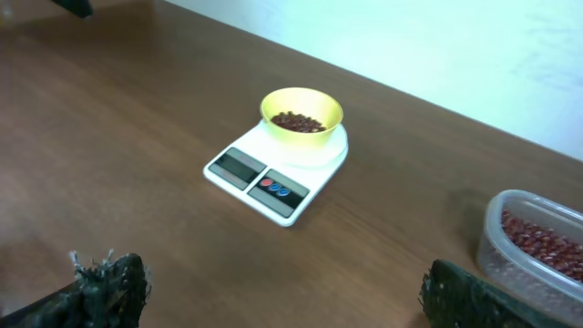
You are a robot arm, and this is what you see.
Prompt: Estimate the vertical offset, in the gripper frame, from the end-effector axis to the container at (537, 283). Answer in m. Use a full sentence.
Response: The TCP, moving up or down in the gripper's frame to center on the container at (537, 283), needs to go 0.175 metres down.

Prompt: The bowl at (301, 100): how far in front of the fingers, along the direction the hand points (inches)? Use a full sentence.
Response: The forward offset of the bowl at (301, 100) from the gripper's fingertips along the gripper's axis is 16.2 inches.

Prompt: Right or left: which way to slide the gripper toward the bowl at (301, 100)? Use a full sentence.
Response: From the hand's current position, the bowl at (301, 100) is to the right.

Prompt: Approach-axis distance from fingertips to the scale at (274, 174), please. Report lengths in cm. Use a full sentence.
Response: In the pointing direction, the distance still to close between the jaws and the scale at (274, 174) is 30.6 centimetres.

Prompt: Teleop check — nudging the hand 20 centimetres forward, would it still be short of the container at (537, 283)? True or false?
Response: False.

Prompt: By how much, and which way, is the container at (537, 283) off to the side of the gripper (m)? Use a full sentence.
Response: The arm's lateral step to align the jaws with the container at (537, 283) is 0.264 metres right.

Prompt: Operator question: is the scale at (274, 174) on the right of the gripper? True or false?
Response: False.

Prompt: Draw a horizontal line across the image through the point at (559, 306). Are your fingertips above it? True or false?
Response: True.

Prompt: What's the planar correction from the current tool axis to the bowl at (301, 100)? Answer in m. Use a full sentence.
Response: The in-plane displacement from the gripper axis to the bowl at (301, 100) amounts to 0.017 metres right and 0.036 metres down.

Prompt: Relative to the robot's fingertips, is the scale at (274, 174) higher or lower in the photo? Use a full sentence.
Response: In the photo, the scale at (274, 174) appears higher than the robot's fingertips.

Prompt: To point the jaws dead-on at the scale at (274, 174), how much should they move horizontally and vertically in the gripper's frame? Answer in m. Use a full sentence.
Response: To center the scale at (274, 174) on the tool axis, the gripper moves 0.022 metres left and 0.118 metres down.

